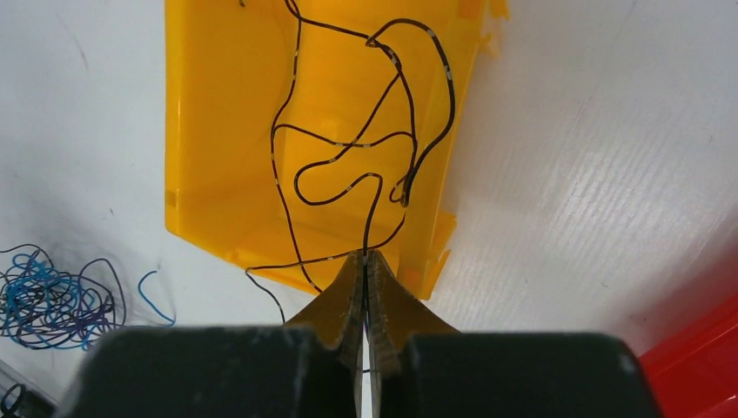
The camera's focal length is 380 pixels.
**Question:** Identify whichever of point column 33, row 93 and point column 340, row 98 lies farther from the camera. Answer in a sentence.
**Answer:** Point column 33, row 93 is further away.

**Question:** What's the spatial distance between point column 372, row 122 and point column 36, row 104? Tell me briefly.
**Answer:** ~0.300m

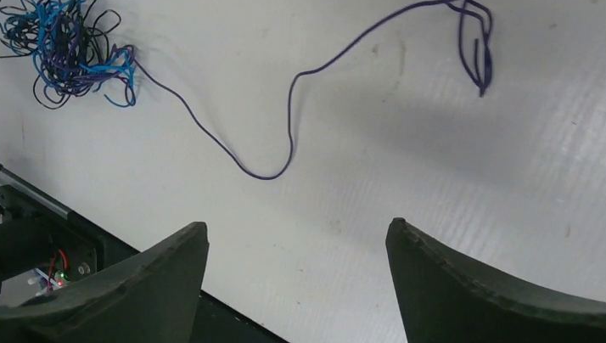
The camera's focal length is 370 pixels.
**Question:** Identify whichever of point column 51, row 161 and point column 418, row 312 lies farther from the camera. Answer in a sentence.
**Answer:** Point column 51, row 161 is further away.

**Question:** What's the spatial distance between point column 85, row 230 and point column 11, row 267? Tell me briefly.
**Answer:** ~0.085m

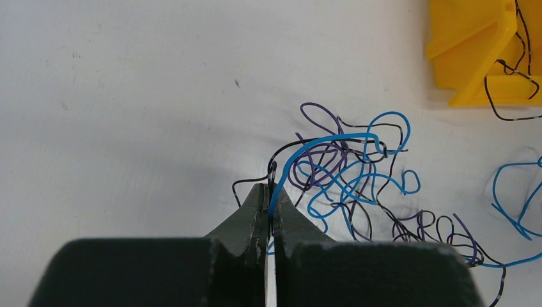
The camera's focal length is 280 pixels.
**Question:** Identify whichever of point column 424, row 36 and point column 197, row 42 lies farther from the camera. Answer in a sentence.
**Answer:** Point column 424, row 36 is further away.

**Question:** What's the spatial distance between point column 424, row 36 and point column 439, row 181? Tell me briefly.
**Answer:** ~0.138m

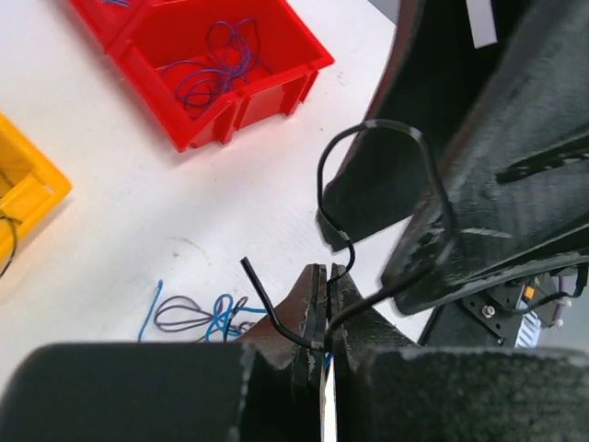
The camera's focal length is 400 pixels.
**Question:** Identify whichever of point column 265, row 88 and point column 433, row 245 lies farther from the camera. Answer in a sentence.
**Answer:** Point column 265, row 88 is further away.

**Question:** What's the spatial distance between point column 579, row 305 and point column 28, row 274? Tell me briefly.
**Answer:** ~0.598m

